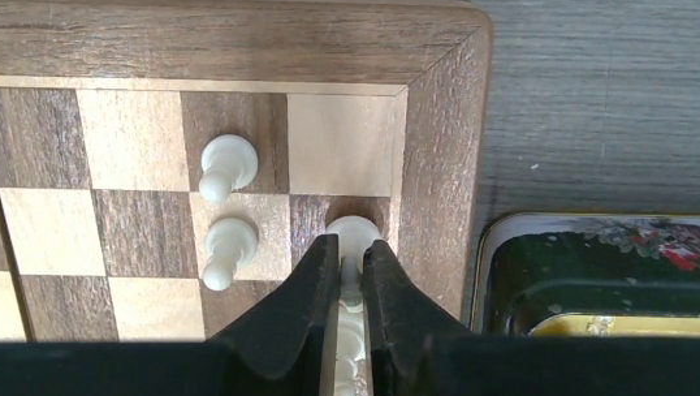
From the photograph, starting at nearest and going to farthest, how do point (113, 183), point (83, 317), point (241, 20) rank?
point (241, 20)
point (113, 183)
point (83, 317)

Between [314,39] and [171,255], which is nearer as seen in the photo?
[314,39]

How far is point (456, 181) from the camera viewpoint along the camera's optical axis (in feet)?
0.541

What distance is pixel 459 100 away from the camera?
154 millimetres

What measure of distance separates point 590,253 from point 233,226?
0.354ft

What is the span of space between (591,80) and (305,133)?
0.092m

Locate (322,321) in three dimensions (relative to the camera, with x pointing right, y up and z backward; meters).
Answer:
(-0.004, -0.020, -0.091)

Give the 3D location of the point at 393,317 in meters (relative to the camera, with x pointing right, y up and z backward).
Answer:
(0.007, -0.019, -0.089)

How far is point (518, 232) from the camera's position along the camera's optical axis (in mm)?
184

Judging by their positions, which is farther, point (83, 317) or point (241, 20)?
point (83, 317)

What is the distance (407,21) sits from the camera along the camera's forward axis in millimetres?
145

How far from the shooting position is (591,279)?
15.6cm

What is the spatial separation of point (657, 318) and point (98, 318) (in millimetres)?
173

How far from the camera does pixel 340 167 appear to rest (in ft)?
0.536

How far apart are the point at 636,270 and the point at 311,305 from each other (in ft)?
0.363

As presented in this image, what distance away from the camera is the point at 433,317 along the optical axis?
0.293ft

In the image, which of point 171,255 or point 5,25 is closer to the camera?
point 5,25

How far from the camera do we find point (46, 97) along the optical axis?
15.6 centimetres

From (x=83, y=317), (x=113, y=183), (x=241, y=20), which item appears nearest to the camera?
(x=241, y=20)

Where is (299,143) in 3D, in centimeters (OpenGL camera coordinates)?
(-1.4, 1.5, -16.0)

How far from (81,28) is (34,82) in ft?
0.071

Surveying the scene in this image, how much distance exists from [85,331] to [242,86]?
103mm

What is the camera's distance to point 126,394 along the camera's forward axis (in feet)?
0.107
